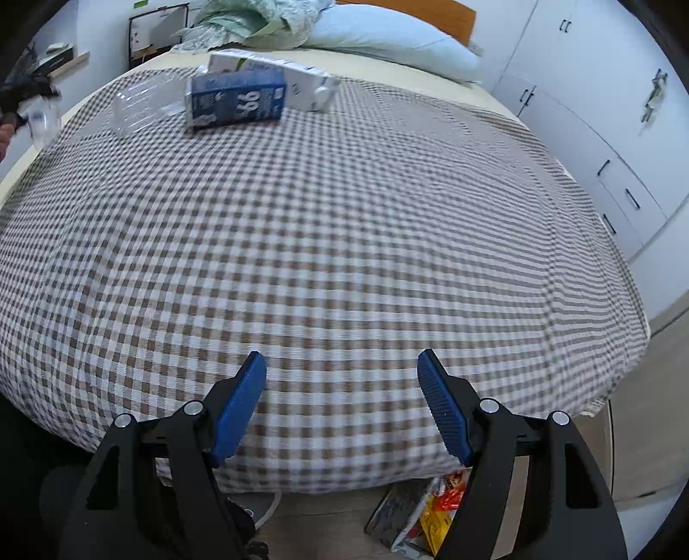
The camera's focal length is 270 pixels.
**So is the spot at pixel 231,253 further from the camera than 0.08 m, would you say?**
yep

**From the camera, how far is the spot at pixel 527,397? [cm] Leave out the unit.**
17.5

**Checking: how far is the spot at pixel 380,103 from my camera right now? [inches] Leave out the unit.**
17.2

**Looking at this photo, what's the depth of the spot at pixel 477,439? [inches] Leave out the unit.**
2.4

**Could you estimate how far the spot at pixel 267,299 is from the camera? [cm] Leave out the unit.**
17.1

